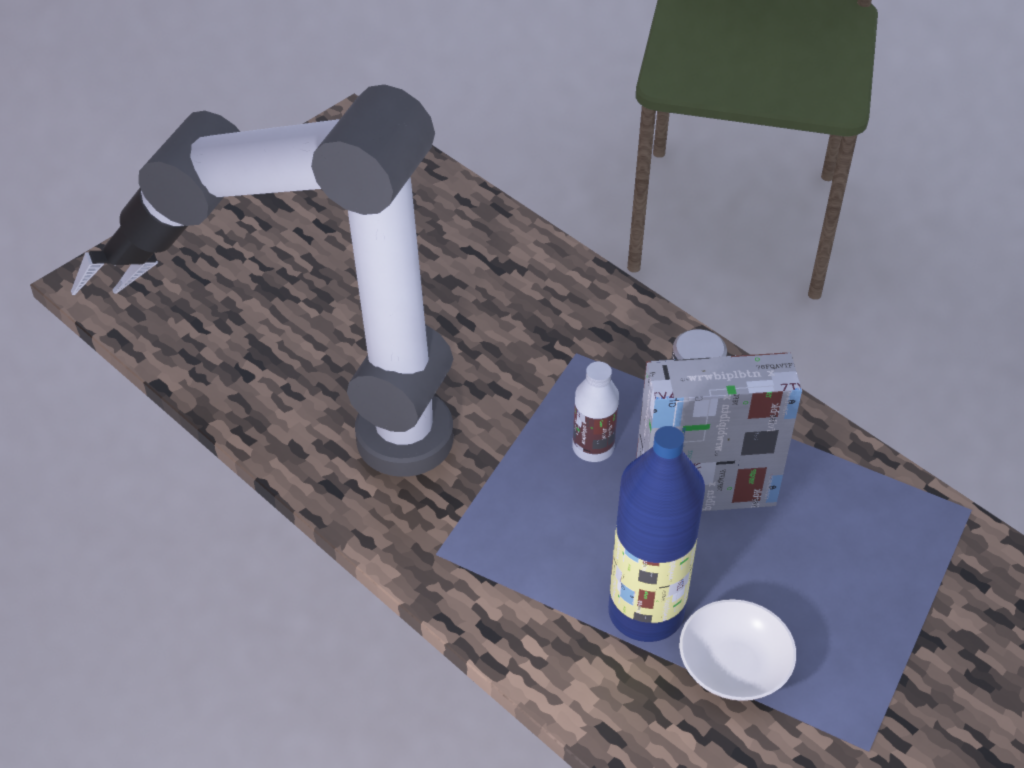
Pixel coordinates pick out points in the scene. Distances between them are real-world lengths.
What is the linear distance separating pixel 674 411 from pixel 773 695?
0.332 metres

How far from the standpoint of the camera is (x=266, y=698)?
2578 mm

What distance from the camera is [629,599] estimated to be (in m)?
1.707

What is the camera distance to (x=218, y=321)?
2.086 meters

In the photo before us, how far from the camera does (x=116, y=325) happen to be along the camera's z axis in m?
2.080

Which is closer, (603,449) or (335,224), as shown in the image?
(603,449)

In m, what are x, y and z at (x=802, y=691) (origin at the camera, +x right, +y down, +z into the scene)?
(0.322, 0.341, 1.716)

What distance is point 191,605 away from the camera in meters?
2.699

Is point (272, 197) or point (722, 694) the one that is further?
point (272, 197)

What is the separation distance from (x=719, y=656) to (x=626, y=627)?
4.28 inches

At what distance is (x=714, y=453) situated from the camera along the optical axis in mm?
1796

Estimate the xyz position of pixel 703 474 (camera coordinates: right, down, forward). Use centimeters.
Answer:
(22.6, 10.7, 182.4)

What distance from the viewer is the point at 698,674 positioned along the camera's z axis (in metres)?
1.714

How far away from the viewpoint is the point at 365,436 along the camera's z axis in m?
1.910

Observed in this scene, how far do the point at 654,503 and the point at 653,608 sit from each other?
17.9cm

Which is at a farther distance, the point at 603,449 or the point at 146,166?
the point at 603,449

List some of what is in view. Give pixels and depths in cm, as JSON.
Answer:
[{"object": "box", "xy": [726, 421], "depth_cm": 175.4}]

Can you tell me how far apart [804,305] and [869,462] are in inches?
51.19
